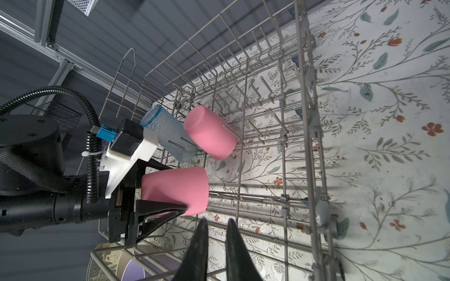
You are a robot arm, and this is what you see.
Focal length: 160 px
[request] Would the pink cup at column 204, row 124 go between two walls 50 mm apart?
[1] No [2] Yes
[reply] [1] No
